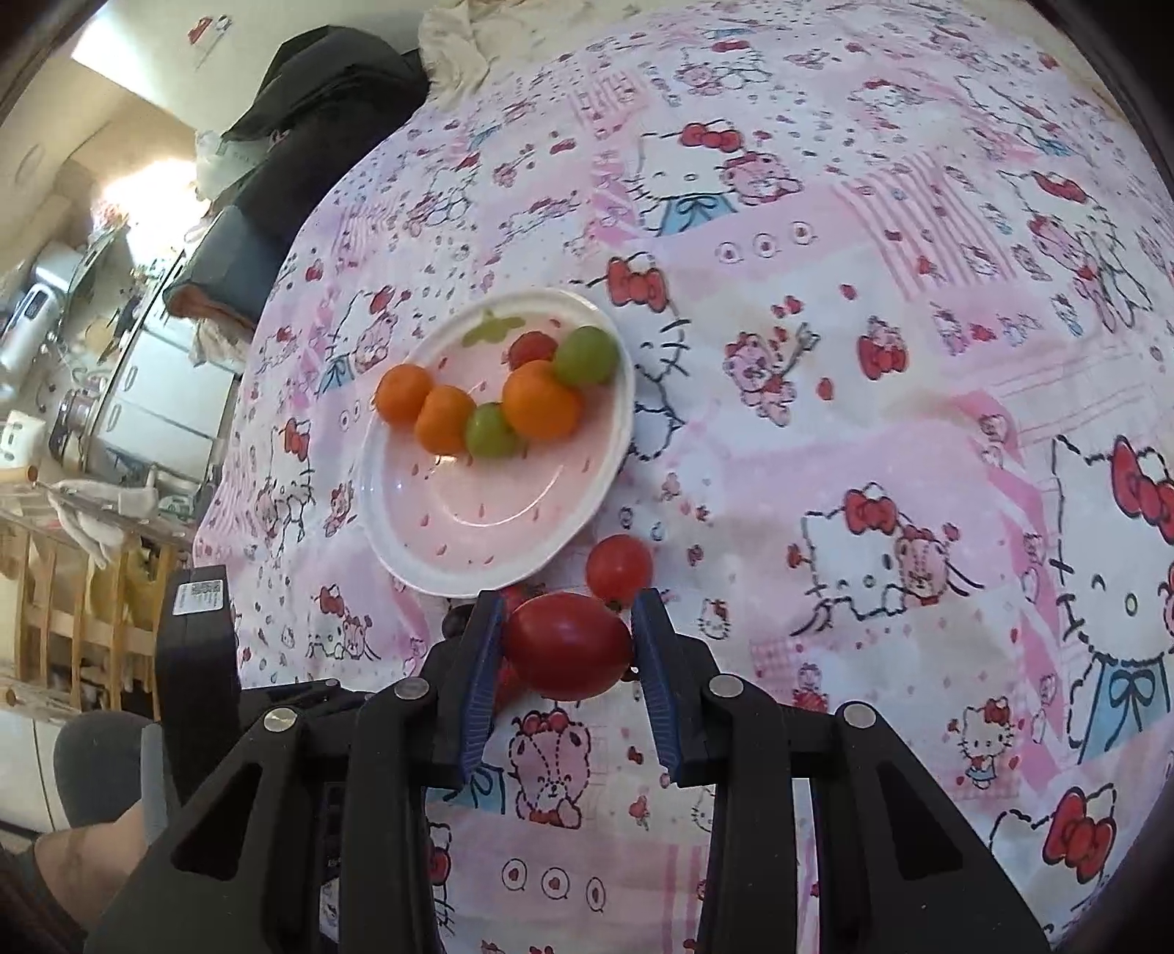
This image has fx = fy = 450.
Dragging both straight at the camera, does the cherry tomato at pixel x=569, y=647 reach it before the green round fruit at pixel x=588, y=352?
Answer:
yes
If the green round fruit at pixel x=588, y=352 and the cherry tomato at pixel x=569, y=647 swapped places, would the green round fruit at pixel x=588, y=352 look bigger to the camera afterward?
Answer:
yes
